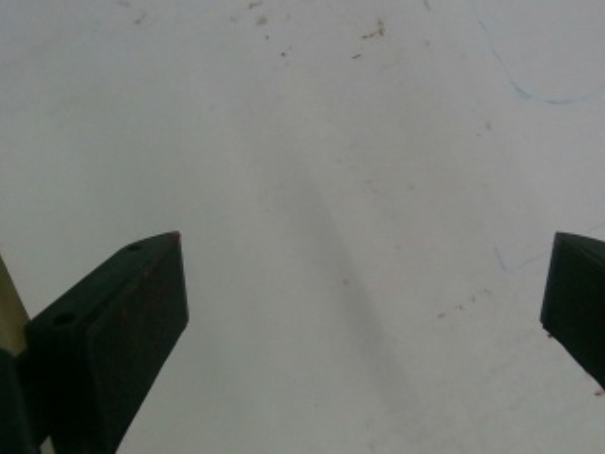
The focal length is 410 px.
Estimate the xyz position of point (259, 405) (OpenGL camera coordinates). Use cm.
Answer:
(-2.3, -9.8, -22.7)

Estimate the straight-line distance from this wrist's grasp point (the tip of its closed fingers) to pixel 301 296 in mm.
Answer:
122

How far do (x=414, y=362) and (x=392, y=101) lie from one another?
0.147 m

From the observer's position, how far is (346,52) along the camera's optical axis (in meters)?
0.232

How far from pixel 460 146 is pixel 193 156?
5.91 inches

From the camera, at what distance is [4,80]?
23.5cm

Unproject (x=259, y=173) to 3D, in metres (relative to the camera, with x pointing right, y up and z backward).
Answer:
(-0.023, 0.030, -0.230)

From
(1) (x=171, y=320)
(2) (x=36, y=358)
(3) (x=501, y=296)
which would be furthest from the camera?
(3) (x=501, y=296)

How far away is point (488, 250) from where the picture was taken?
0.227 m

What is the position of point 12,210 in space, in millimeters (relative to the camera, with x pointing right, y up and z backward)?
(-159, 9, -232)

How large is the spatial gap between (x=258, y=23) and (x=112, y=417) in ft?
0.721

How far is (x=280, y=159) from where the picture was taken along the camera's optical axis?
0.230 m

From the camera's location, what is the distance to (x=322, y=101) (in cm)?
23.1

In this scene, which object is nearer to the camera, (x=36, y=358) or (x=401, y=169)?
(x=36, y=358)

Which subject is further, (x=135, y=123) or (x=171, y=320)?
(x=135, y=123)

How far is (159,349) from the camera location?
0.086 metres

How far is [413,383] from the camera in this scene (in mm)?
226

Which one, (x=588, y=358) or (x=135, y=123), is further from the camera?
(x=135, y=123)

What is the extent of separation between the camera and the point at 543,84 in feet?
0.753

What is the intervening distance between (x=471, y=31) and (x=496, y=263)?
13.5cm

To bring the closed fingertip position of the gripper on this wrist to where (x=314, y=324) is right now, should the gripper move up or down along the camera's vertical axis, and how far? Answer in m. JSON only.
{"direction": "down", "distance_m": 0.047}

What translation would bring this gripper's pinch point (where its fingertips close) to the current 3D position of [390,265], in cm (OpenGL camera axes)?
(3.4, -1.5, -11.6)

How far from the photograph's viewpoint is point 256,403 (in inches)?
8.93

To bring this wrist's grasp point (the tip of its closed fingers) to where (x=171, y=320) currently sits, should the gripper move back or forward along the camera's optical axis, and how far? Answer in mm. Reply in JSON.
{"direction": "back", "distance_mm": 20}

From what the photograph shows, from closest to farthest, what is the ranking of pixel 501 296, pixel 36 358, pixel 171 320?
1. pixel 36 358
2. pixel 171 320
3. pixel 501 296

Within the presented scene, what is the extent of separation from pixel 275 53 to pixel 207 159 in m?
0.071

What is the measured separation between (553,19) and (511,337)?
0.186m
